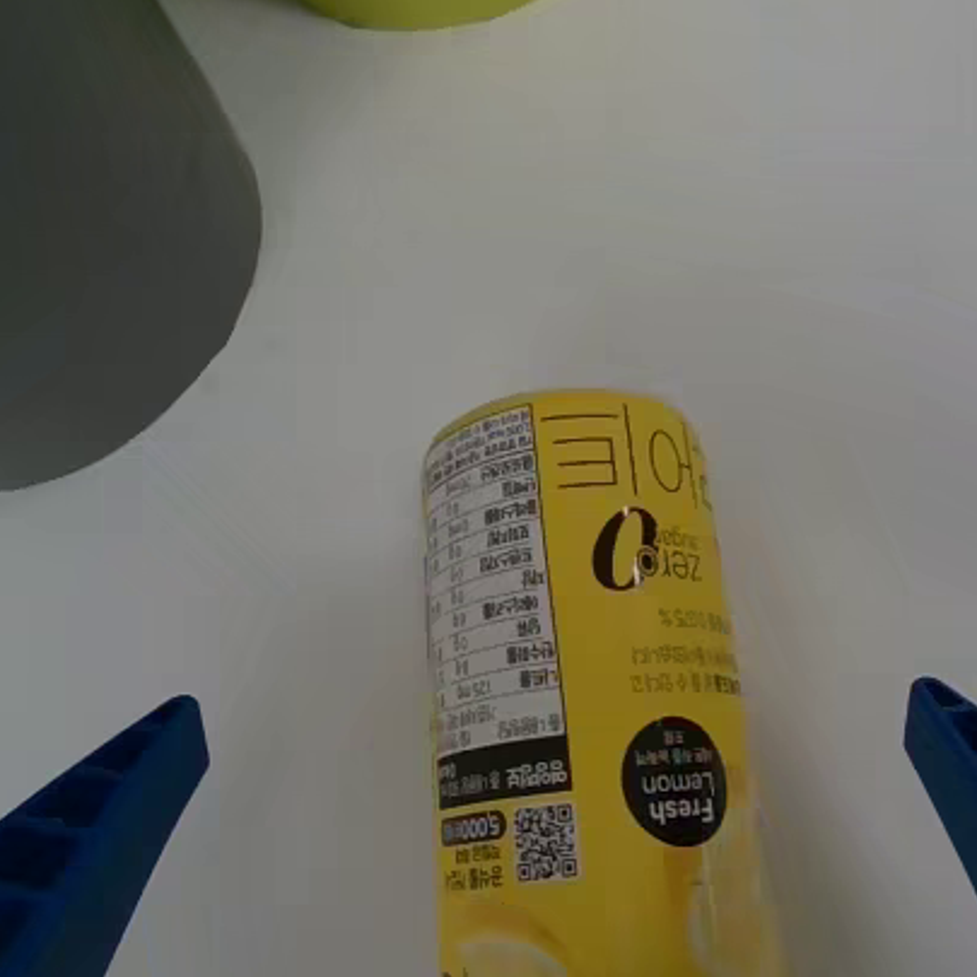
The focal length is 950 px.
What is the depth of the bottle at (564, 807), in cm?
17.6
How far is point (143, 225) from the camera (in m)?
0.242
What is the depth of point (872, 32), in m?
0.285
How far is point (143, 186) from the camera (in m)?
0.239
